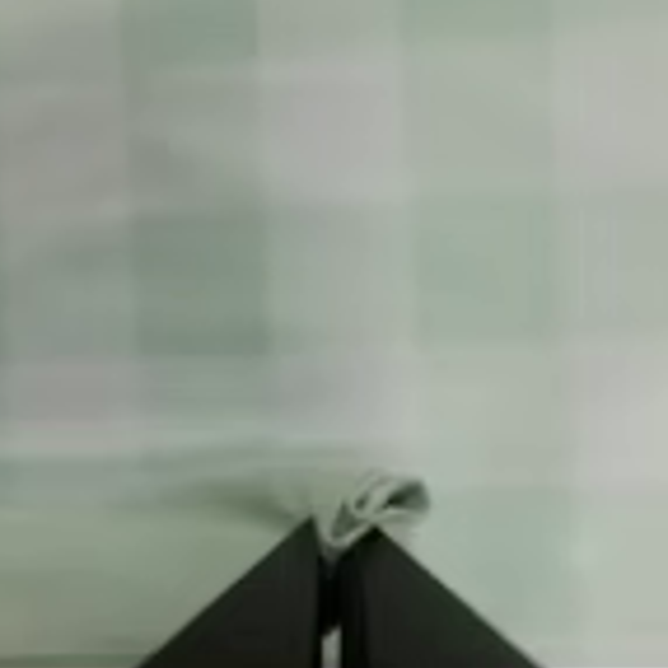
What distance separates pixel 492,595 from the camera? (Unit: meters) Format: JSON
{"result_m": 0.290}
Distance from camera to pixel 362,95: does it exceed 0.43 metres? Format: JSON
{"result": false}
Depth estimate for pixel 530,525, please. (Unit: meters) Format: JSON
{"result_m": 0.288}
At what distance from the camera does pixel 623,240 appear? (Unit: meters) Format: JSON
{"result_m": 0.283}
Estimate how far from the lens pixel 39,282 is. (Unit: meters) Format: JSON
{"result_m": 0.313}
